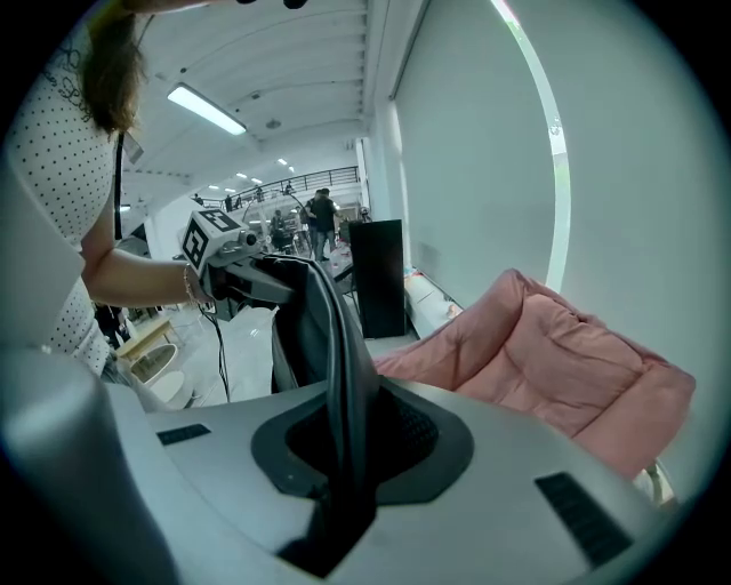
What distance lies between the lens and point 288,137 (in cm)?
224.9

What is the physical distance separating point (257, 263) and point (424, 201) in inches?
60.23

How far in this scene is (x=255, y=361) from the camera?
141.2cm

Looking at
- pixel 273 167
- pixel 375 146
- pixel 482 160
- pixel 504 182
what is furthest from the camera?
pixel 273 167

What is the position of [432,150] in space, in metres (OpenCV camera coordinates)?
(0.474, -1.040, 1.025)

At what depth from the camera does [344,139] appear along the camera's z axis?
241.1 cm

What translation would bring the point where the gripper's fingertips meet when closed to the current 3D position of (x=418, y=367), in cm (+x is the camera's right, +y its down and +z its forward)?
(17.9, 20.5, 44.2)

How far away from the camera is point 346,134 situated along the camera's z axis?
235.7cm

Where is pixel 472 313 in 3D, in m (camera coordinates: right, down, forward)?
(0.358, 0.076, 0.540)

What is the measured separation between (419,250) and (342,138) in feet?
8.187

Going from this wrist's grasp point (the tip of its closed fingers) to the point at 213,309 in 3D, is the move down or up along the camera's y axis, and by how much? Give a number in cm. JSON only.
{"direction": "up", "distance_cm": 2.5}

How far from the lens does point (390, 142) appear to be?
63.61 inches

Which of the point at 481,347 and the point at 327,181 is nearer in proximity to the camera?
the point at 481,347

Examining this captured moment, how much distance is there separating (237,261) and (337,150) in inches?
204.06

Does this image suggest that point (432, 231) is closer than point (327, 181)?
Yes

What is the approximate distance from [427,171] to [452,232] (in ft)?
1.964

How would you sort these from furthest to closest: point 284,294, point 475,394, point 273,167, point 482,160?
point 273,167, point 482,160, point 475,394, point 284,294

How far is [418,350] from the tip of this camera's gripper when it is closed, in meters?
0.537

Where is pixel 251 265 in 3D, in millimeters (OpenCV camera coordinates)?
(-167, -37, 221)

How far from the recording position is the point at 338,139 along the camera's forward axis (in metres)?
2.402

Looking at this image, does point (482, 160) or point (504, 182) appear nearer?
point (504, 182)

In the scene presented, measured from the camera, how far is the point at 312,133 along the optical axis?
7.450 ft

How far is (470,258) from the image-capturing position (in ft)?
2.957

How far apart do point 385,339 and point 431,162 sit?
61.18 inches

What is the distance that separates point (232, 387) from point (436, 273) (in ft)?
6.510

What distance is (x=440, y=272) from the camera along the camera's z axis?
1.333 meters

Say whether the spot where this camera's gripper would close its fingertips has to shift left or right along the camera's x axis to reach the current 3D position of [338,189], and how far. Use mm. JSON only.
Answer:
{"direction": "left", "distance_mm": 779}
